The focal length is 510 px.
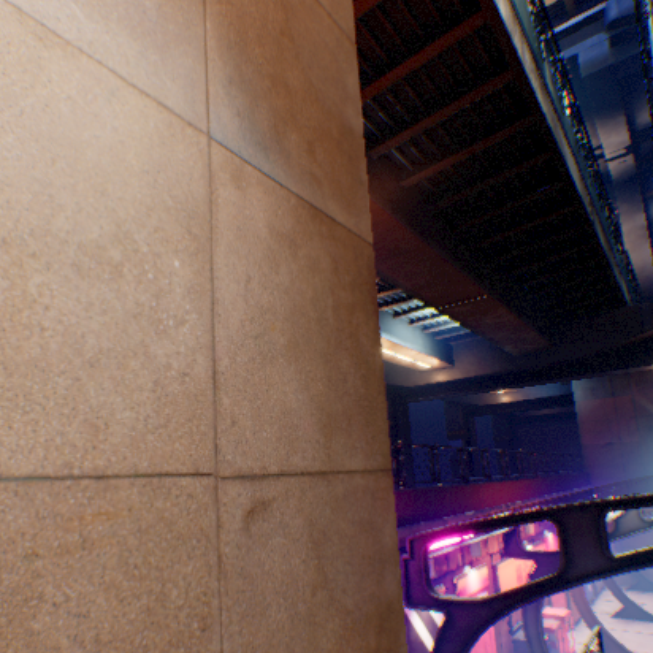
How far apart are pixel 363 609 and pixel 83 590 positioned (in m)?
1.66

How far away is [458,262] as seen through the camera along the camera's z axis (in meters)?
17.5

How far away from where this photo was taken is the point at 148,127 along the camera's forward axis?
2037mm

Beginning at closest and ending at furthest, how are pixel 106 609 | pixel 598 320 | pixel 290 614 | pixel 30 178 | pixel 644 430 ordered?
pixel 106 609 < pixel 30 178 < pixel 290 614 < pixel 598 320 < pixel 644 430

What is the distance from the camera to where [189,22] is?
2412 mm

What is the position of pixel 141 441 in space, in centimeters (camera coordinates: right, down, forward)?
(-64, 40, 165)

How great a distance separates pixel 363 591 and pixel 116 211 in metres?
2.19

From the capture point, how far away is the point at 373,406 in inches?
122

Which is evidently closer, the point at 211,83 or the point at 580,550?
the point at 211,83

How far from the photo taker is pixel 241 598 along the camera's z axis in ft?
6.07

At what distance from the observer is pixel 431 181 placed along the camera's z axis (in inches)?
600

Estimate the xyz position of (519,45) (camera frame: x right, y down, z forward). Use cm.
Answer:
(374, -549, 1153)

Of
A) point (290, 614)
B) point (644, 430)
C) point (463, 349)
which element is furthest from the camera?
point (644, 430)

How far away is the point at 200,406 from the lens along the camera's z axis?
1.91 metres

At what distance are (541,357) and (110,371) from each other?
3005 cm

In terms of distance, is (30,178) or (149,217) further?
(149,217)

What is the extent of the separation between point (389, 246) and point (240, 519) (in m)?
13.6

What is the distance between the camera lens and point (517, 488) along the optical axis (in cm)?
2094

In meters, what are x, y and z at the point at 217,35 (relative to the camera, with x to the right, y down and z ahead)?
(-0.54, -1.36, 2.58)

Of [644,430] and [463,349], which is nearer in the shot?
[463,349]

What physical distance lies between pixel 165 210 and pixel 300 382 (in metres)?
1.02

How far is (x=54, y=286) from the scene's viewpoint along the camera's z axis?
152cm

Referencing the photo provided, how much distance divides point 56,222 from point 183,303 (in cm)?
54
